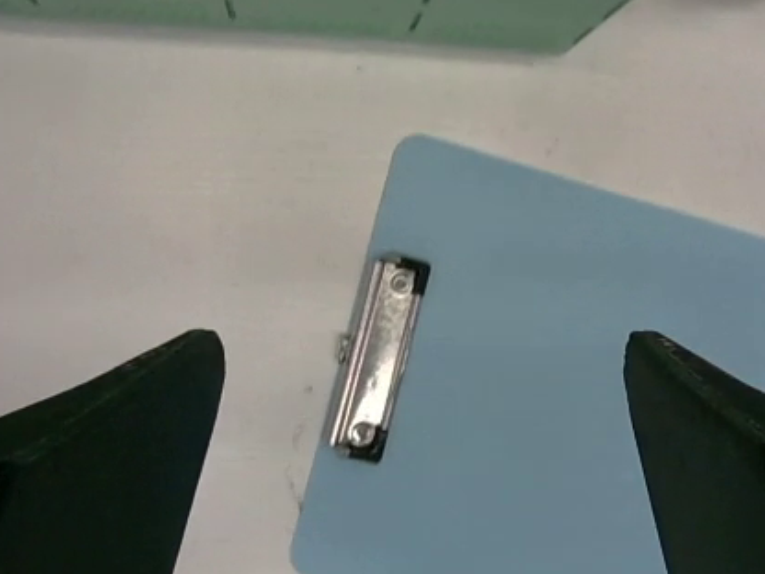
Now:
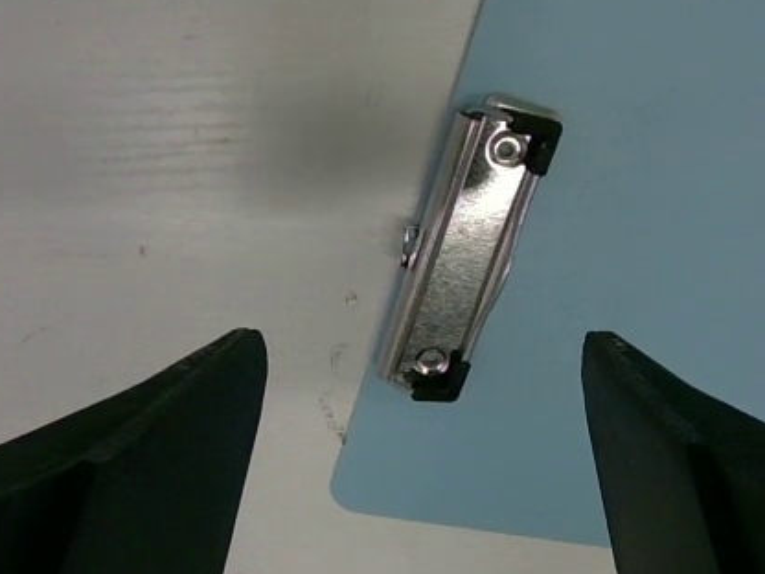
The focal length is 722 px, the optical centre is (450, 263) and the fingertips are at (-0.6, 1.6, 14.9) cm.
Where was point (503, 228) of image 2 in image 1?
[402, 334]
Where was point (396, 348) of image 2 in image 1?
[338, 425]
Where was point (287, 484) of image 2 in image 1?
[257, 552]
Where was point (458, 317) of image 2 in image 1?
[379, 398]
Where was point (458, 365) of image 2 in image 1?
[380, 434]
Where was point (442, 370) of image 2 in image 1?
[370, 439]
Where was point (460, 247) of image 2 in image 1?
[377, 348]
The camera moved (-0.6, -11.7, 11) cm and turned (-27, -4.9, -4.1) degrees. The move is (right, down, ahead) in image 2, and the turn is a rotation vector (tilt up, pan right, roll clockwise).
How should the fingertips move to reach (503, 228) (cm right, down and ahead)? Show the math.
Same point in image 1: (402, 334)
Lens distortion: small
Without the rotation = (402, 334) rotated by (27, 4.9, 4.1) degrees = (471, -21)
Shift in y = -21 − 228 = -249 px
Pixels from centre = -21 − 263 = -284 px
Depth = (focal length × move down − pixels from centre × move ahead) ÷ shift = (722 × (-11.7) − (-284) × 11) ÷ (-249) = (-8447.4 − (-3124)) ÷ (-249) = -5323.4 ÷ (-249) = 21.4 cm
Right of the camera = (x − centre x) × depth ÷ focal length = (503 − 450) × 21.4 ÷ 722 = 1.6 cm
Down from the camera = (y − centre y) × depth ÷ focal length = (228 − 263) × 21.4 ÷ 722 = -1.0 cm
From the fingertips = (right, down, depth) − fingertips = (1.6, -1.0, 21.4) − (-0.6, 1.6, 14.9) = (2.2, -2.6, 6.5) cm
Between the fingers? no
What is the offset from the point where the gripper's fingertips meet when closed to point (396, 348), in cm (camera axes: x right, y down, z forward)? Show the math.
Same point in image 1: (338, 425)
Lens distortion: small
Without the rotation = (338, 425) rotated by (27, 4.9, 4.1) degrees = (402, 72)
Shift in y = 72 − 348 = -276 px
Pixels from centre = 72 − 263 = -191 px
Depth = (focal length × move down − pixels from centre × move ahead) ÷ shift = (722 × (-11.7) − (-191) × 11) ÷ (-276) = (-8447.4 − (-2101)) ÷ (-276) = -6346.4 ÷ (-276) = 23.0 cm
Right of the camera = (x − centre x) × depth ÷ focal length = (396 − 450) × 23.0 ÷ 722 = -1.7 cm
Down from the camera = (y − centre y) × depth ÷ focal length = (348 − 263) × 23.0 ÷ 722 = 2.7 cm
From the fingertips = (right, down, depth) − fingertips = (-1.7, 2.7, 23.0) − (-0.6, 1.6, 14.9) = (-1.1, 1.1, 8.1) cm
Between the fingers? no
